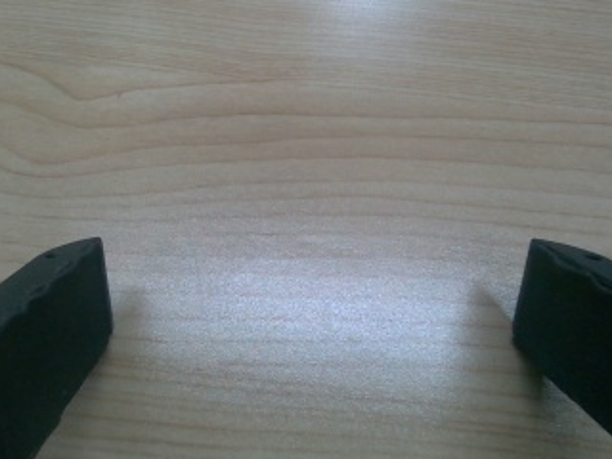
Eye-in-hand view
**Question:** Pixel (282, 259) or pixel (547, 73), farther from camera?
1: pixel (282, 259)
2: pixel (547, 73)
**Answer:** 2

**Question:** As seen in the photo, which lies farther from the camera: pixel (54, 280) or pixel (69, 408)?
1: pixel (54, 280)
2: pixel (69, 408)
**Answer:** 2

**Question:** What's the difference between how far pixel (507, 25) is and how far pixel (56, 264) is from the camera?
1: 6.1 cm
2: 2.9 cm
3: 4.2 cm
4: 8.8 cm
**Answer:** 4

**Question:** In this picture, how far from the camera is pixel (354, 33)?
1: 14.9 cm
2: 9.0 cm
**Answer:** 1

**Question:** In three-dimensional space, how far apart are pixel (282, 259) and pixel (69, 408)?
1: 1.6 cm
2: 6.2 cm
3: 2.5 cm
4: 4.0 cm
**Answer:** 2

**Question:** Between pixel (56, 264) and pixel (54, 280), what's the distance?
**Answer:** 0.6 cm.

